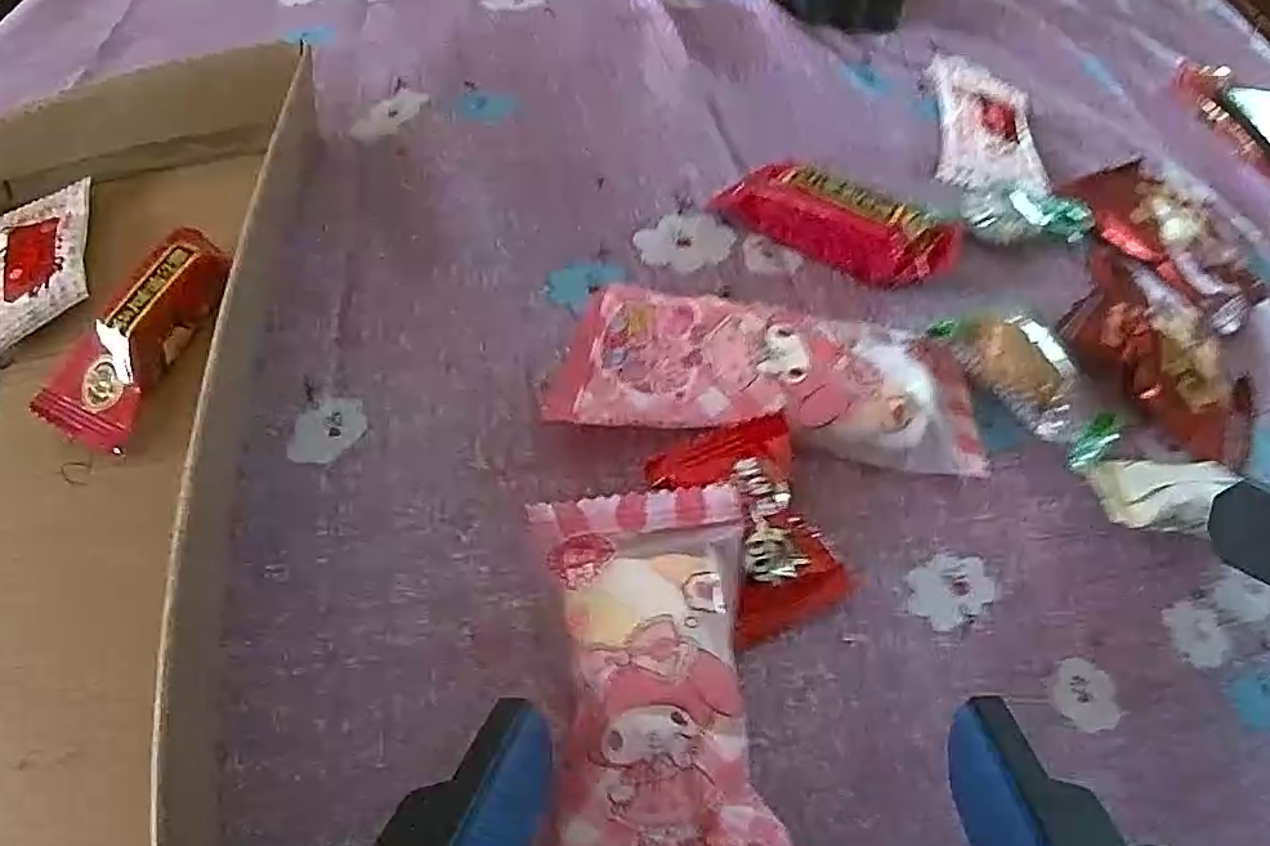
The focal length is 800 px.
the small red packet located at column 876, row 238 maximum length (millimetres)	64
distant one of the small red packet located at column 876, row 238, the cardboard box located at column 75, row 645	small red packet
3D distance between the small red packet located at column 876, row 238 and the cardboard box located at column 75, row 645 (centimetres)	21.8
